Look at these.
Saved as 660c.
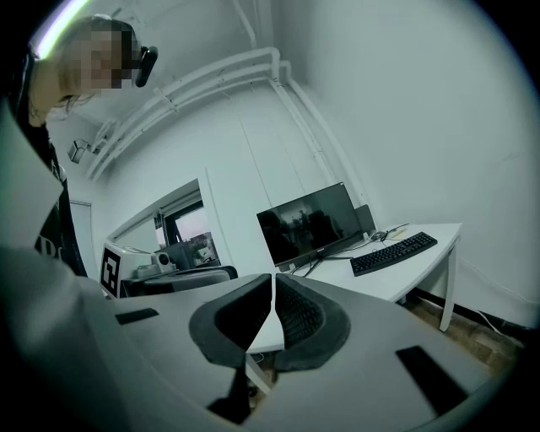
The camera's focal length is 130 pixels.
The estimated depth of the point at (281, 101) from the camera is 1.186 metres.
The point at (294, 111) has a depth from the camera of 1.085 metres.
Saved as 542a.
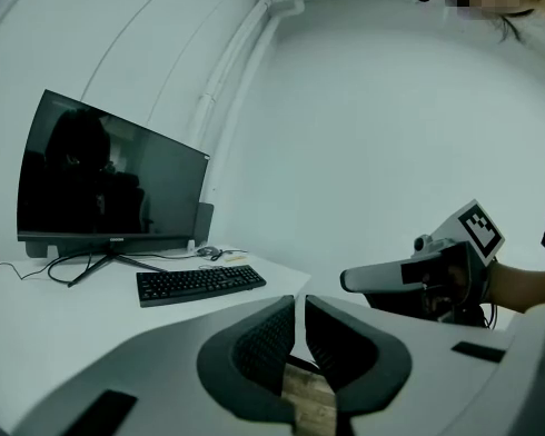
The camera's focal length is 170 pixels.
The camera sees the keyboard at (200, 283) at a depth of 0.525 metres.
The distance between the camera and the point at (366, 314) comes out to 0.074 metres.
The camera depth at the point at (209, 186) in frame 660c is 1.123 metres.
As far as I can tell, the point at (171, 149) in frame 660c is 1.220 metres from the camera.
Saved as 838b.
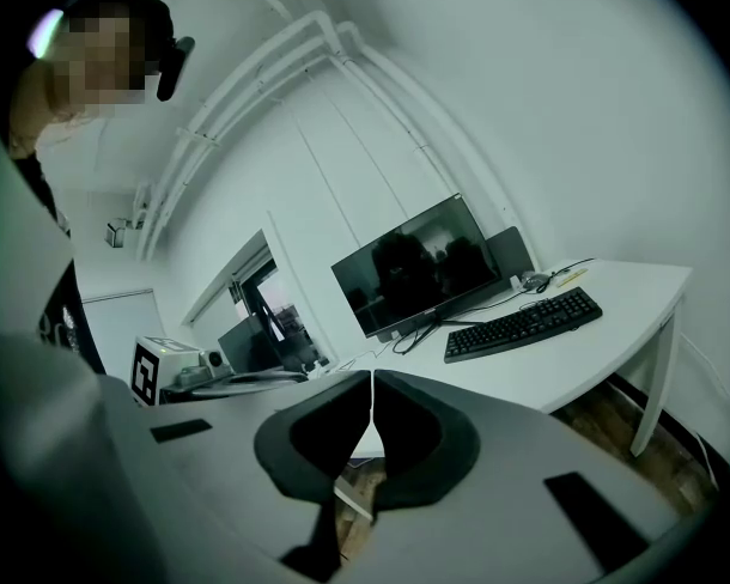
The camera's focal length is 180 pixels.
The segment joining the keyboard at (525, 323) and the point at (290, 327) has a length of 1.637 metres.
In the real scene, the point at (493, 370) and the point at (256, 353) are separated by 1.230 metres, point to point.
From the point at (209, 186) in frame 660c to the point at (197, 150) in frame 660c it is 0.469 metres.
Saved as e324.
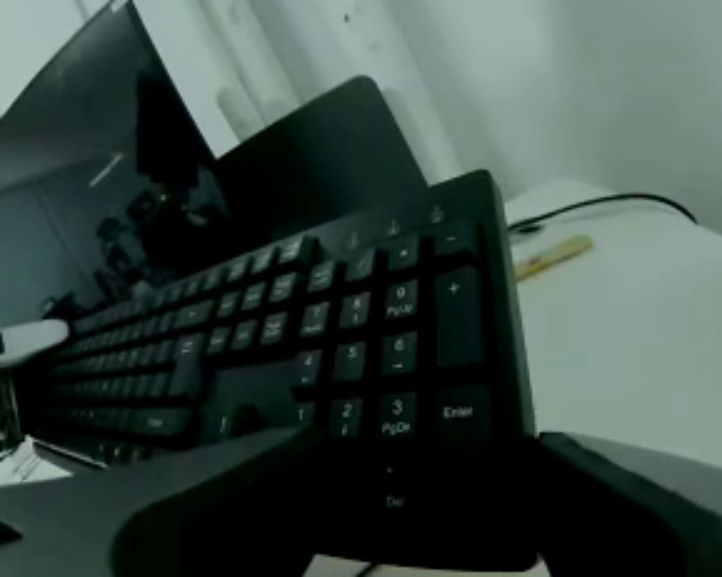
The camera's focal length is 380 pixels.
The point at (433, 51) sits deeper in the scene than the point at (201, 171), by 0.105 metres.
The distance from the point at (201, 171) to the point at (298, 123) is 0.148 metres.
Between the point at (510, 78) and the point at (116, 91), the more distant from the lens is the point at (510, 78).
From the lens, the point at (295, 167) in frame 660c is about 1.089 metres away.
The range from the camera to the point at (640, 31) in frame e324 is 0.240 metres.
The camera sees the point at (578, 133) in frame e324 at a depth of 0.426 metres.
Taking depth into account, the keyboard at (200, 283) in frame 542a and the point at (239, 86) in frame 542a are 1.172 metres apart.
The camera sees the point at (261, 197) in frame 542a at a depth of 1.106 metres.
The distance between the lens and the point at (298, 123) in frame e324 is 0.476 metres.
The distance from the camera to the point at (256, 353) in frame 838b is 1.046 metres.
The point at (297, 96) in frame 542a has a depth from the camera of 1.051 metres.
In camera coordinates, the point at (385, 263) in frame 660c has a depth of 0.447 metres.
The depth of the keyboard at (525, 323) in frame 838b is 0.385 metres.
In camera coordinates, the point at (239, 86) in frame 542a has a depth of 0.956 metres.
